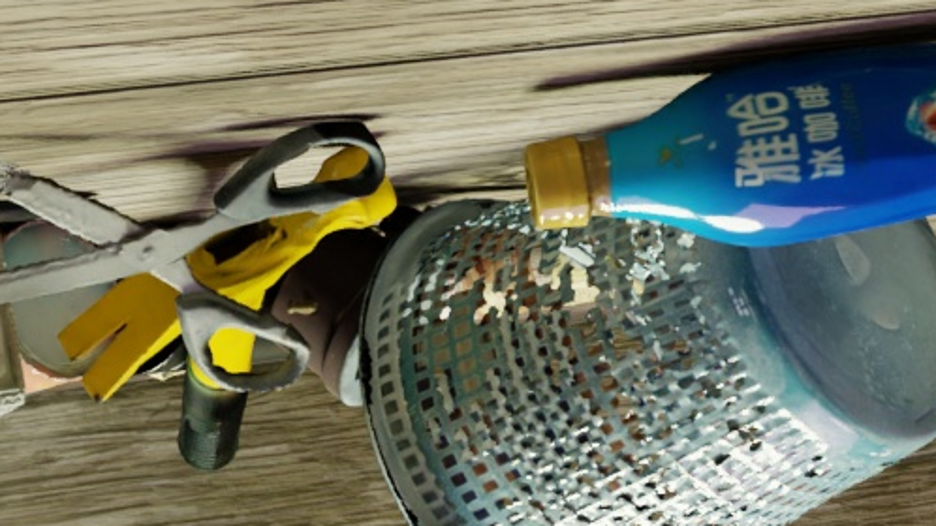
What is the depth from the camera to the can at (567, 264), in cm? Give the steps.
Edges: (460, 271), (675, 274)
True size across the line of sight ≈ 11.7 cm
Apparent size = sqrt((675 - 460)^2 + (274 - 271)^2) = 215 px
Focal length ≈ 1720 px
Distance from the camera = focal length * true size / apparent size = 1720 * 11.7 / 215 = 93.6 cm
